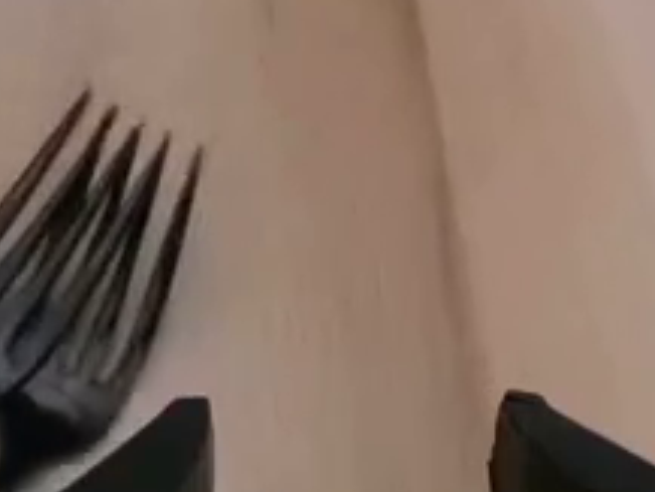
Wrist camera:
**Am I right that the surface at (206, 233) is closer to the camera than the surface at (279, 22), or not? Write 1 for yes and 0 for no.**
1

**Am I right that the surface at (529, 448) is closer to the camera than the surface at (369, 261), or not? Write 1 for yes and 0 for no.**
1

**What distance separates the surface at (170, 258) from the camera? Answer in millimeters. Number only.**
169

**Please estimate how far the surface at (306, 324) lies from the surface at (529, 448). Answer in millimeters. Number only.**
77

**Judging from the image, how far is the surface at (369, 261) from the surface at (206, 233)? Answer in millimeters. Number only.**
30

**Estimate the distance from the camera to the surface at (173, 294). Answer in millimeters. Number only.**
166

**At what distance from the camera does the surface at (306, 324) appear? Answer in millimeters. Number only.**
168

